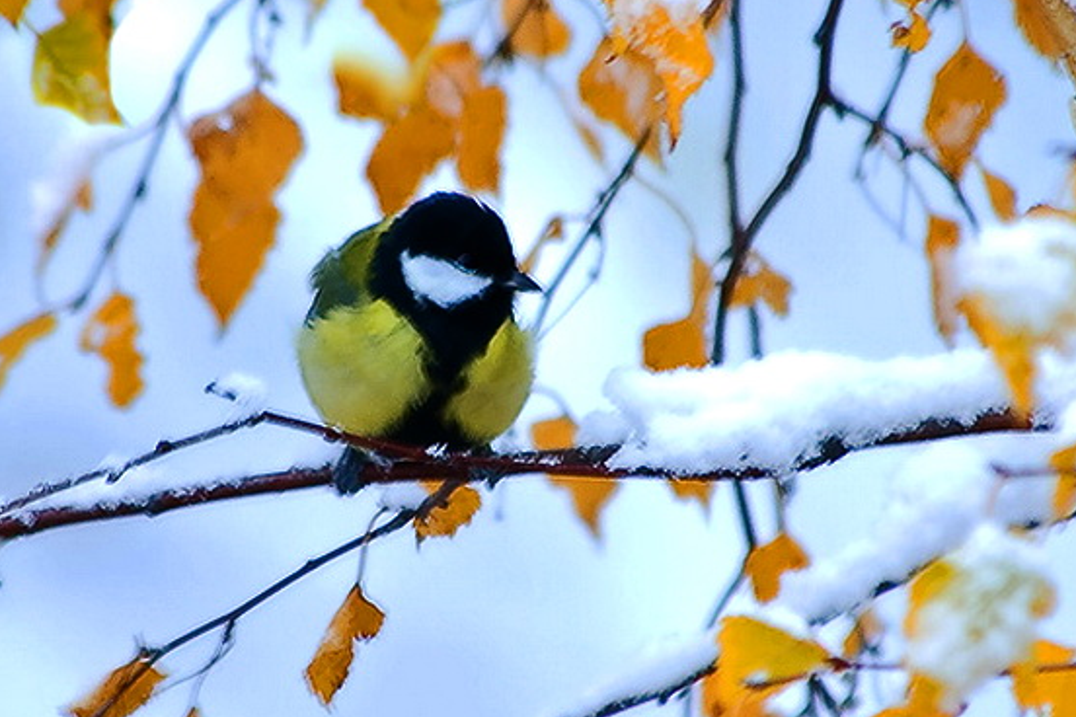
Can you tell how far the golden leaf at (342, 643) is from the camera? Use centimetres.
It's 69.7 cm away.
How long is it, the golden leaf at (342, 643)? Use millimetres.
Roughly 28 mm.
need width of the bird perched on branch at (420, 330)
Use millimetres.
Close to 72 mm.
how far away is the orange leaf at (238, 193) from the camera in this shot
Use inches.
Estimated at 30.6 in.
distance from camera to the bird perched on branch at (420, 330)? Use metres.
0.870 m from the camera.
